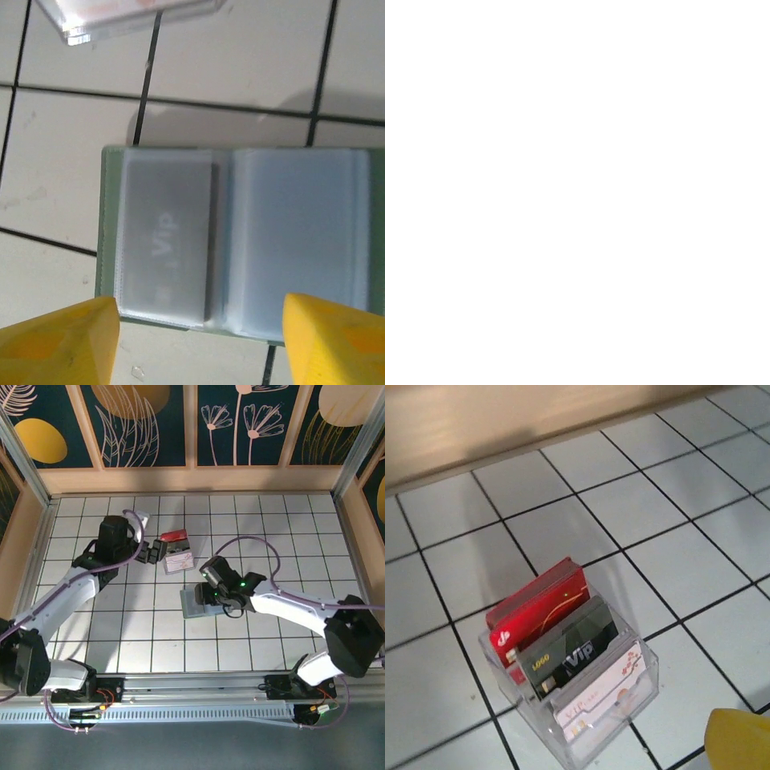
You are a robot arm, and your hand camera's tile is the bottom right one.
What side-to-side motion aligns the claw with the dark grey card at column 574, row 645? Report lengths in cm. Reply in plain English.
My estimate is 3.1 centimetres right.
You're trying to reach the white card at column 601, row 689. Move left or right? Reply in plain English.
Should be right.
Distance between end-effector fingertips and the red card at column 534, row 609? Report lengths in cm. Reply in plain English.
16.9 centimetres in a straight line.
